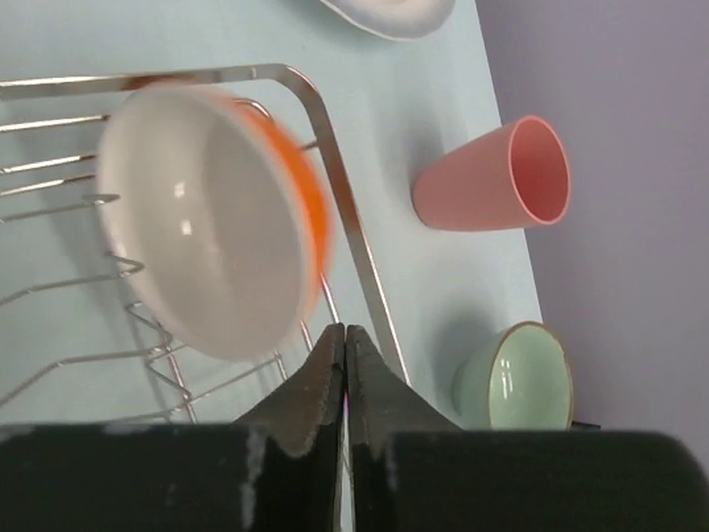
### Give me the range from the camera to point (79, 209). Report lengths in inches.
10.8 in.

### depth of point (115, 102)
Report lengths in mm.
Approximately 290 mm.

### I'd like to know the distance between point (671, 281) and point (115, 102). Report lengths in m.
~0.497 m

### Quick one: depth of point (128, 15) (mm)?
Estimated at 302 mm.

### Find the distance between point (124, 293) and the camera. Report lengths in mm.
282 mm.

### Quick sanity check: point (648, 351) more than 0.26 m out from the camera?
yep

